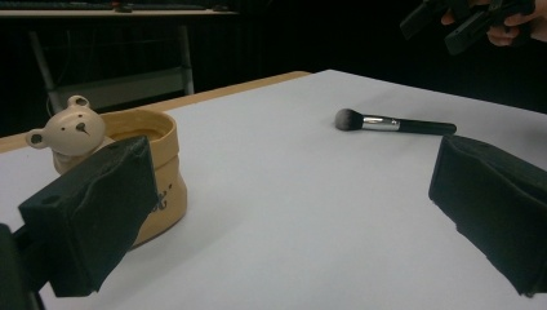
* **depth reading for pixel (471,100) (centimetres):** 54.6
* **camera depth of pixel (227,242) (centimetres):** 20.6
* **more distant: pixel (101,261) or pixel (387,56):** pixel (387,56)
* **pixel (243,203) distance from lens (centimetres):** 24.7
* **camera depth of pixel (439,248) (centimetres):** 20.8
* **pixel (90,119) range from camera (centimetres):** 15.1
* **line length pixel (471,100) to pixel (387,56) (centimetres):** 50.6
